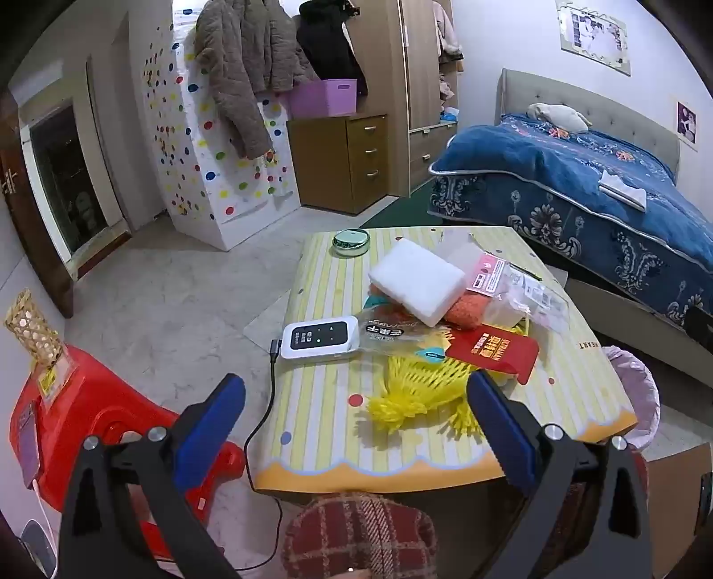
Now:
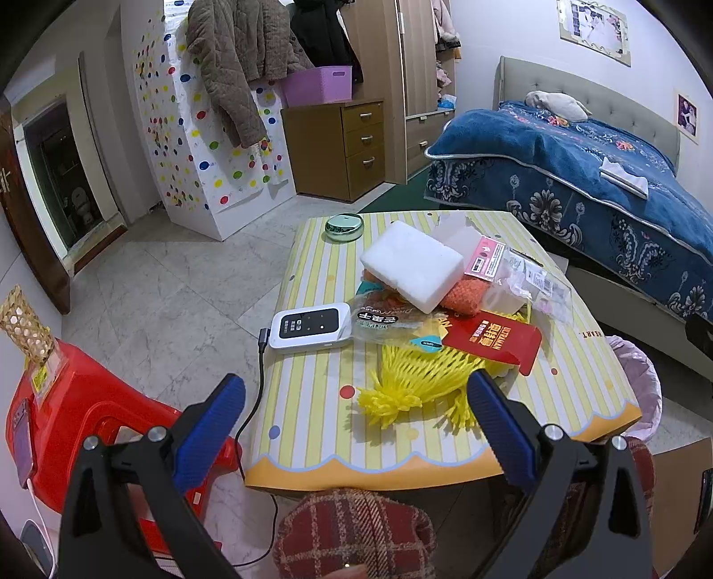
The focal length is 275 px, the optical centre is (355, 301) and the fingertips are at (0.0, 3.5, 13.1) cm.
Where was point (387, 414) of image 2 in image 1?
[393, 420]
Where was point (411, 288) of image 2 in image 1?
[416, 303]
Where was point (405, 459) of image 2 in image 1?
[410, 462]
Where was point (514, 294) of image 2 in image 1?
[514, 308]
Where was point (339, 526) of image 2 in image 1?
[347, 525]
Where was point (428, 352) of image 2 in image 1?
[432, 363]
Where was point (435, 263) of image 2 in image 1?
[438, 279]
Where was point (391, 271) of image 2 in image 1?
[397, 286]
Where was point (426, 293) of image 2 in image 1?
[430, 307]
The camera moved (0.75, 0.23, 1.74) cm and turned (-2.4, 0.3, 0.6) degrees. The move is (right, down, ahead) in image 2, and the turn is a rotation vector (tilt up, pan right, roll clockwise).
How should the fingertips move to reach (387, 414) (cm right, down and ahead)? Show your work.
In image 1: (393, 420)
Lens distortion: small
With the camera's turn undone = (393, 420) rotated by (2.4, -0.3, -0.6) degrees = (392, 406)
Parallax in y = 406 - 414 = -8 px, too small to triangulate
Estimated depth ≈ 20.7 cm
Right of the camera ≈ 2.5 cm
Down from the camera ≈ 9.2 cm
From the fingertips = (right, down, depth) - fingertips = (2.5, 9.2, 20.7) - (0.0, 3.5, 13.1) = (2.5, 5.7, 7.6) cm
Between the fingers? no
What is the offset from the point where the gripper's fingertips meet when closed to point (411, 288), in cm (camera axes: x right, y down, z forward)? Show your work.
In image 1: (416, 303)
Lens distortion: small
With the camera's turn undone = (416, 303) rotated by (2.4, -0.3, -0.6) degrees = (414, 291)
Parallax in x = 414 - 411 = 3 px, too small to triangulate
Estimated depth ≈ 27.0 cm
Right of the camera = (x - centre x) · depth / focal length = (411 - 355) · 27.0 / 275 = 5.5 cm
Down from the camera = (y - centre y) · depth / focal length = (288 - 301) · 27.0 / 275 = -1.3 cm
From the fingertips = (right, down, depth) - fingertips = (5.5, -1.3, 27.0) - (0.0, 3.5, 13.1) = (5.5, -4.8, 13.9) cm
Between the fingers? no
